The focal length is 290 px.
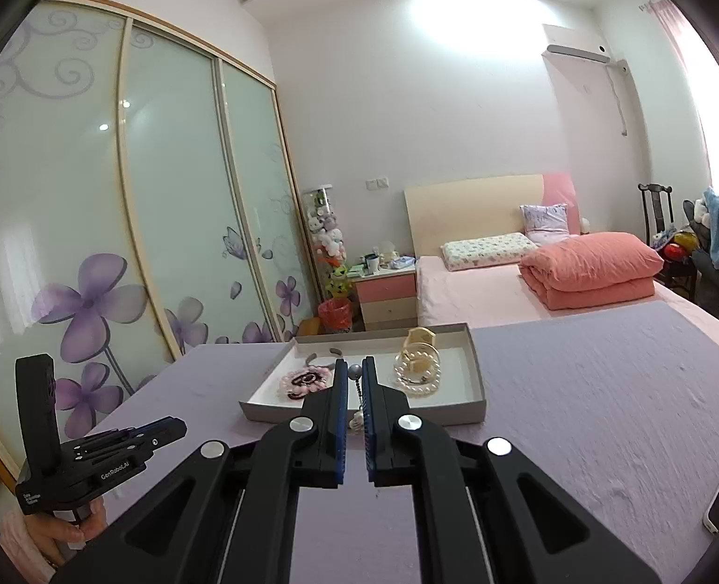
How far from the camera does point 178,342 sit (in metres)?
1.02

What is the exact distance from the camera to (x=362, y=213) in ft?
7.55

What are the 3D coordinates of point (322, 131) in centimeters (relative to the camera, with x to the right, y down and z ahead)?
(-30.1, -134.3, 213.6)

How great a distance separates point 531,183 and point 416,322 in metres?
1.47

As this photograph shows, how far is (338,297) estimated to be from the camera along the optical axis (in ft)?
7.62

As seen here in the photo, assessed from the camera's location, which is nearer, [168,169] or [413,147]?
[168,169]

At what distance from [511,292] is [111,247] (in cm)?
173.1

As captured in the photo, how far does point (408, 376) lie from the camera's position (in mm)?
409

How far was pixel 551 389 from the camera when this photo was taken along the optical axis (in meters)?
0.30

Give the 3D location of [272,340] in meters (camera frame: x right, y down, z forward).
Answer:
(-0.550, 0.304, 1.755)

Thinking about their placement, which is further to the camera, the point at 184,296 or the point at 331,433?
the point at 184,296

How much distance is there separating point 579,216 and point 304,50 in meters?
2.84

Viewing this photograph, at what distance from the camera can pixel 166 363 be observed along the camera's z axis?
893mm

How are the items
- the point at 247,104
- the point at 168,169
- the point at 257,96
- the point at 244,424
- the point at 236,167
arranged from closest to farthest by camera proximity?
the point at 244,424
the point at 168,169
the point at 236,167
the point at 247,104
the point at 257,96

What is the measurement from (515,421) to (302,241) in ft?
7.46

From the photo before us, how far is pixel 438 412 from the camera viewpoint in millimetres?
290

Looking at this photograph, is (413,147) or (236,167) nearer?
(236,167)

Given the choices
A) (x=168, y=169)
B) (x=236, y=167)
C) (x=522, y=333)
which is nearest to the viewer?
(x=522, y=333)

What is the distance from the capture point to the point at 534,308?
112.5 centimetres

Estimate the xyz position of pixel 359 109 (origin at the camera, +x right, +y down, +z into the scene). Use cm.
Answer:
(0.4, -149.3, 202.5)

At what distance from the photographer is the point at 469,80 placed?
1.76 metres

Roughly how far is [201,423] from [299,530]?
0.26 metres

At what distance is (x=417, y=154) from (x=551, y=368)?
2.11 meters
